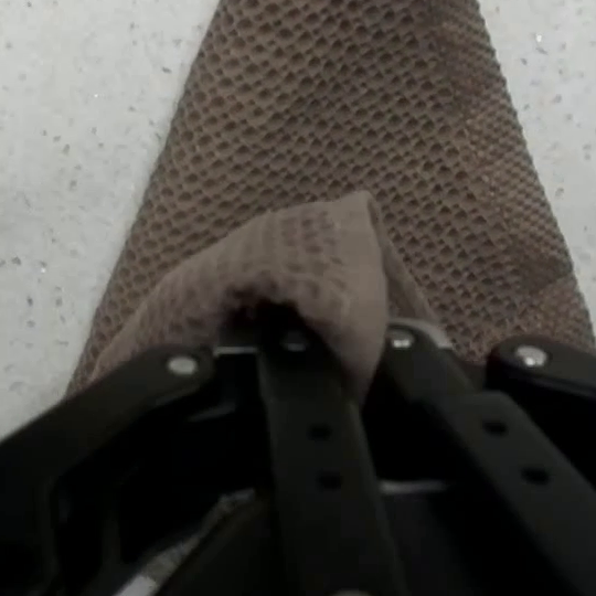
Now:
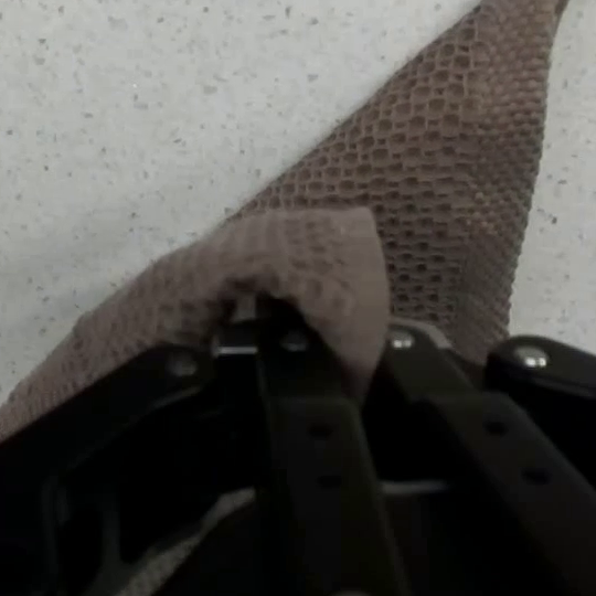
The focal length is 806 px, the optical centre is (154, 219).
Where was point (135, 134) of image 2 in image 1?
out of view
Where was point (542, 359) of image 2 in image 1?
on the gripper
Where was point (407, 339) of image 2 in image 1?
on the gripper
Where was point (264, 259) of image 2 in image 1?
on the gripper
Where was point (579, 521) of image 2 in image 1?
on the gripper
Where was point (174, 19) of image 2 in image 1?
out of view
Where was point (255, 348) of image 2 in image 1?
on the gripper
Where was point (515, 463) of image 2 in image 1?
on the gripper
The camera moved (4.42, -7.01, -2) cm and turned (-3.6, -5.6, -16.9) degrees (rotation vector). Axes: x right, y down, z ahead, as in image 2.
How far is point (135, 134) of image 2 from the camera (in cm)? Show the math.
In image 1: out of view, so can't triangulate
Depth by eye ~ 26.1 cm
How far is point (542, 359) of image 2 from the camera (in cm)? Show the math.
In image 1: it moves with the camera, so can't triangulate
Depth by eye ~ 12.0 cm
